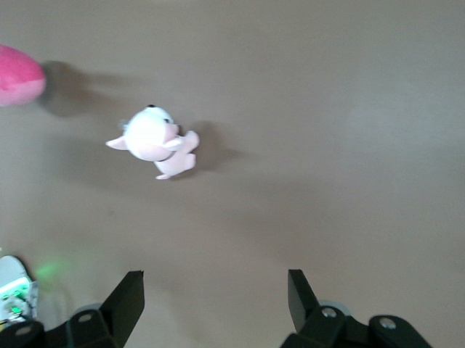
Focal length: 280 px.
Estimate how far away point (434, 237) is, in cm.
54.6
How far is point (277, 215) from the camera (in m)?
0.647
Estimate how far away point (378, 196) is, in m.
0.572
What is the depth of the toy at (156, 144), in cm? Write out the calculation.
True size ≈ 10.2 cm
Edge pixels: (146, 160), (173, 120)
Size in pixels = √((173 − 146)² + (160 − 120)²) = 48 px
Depth = focal length × true size / size in pixels = 280 × 10.2 / 48 = 59.5 cm
